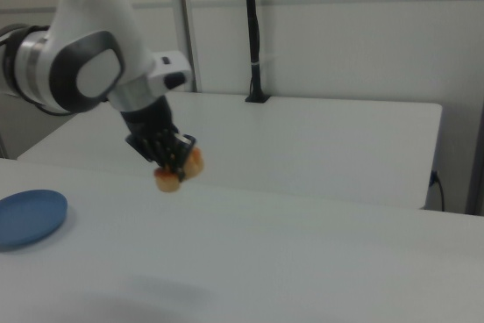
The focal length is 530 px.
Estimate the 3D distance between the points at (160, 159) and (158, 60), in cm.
17.7
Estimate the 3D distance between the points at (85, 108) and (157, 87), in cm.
12.3
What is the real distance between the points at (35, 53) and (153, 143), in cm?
25.5
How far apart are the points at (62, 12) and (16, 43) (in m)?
0.08
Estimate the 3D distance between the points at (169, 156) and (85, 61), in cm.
25.6
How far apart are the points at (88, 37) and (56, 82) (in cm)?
7.0
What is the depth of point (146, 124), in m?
0.80
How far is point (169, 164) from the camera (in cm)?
88.9
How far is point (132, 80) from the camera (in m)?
0.74
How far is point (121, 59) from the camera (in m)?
0.70
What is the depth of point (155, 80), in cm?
75.6
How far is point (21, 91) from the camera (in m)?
0.70
